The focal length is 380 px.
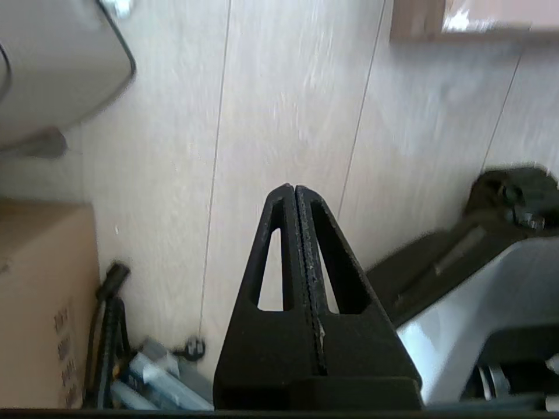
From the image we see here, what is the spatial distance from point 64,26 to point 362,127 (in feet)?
1.291

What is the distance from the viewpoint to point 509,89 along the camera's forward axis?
543 millimetres

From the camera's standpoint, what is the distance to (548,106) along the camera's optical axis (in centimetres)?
55.0

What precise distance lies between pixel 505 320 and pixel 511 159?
0.269m

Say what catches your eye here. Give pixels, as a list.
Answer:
- shoebox (505,18)

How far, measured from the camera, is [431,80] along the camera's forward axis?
54.0 centimetres

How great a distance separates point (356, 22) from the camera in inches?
20.14

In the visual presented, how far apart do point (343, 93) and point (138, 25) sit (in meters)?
0.303

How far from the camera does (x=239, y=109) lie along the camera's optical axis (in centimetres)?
55.8

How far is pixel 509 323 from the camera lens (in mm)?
421

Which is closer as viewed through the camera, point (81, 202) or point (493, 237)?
point (493, 237)

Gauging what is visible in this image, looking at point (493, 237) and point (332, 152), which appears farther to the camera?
point (332, 152)

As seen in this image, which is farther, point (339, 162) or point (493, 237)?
point (339, 162)

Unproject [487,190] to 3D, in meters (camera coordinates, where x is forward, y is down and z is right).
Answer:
(0.548, -0.027, 0.294)

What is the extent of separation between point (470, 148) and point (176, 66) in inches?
17.52

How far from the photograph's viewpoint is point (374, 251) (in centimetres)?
62.2

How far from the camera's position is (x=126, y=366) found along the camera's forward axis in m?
0.629

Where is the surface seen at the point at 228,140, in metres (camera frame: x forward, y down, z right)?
(0.572, -0.104, -0.078)
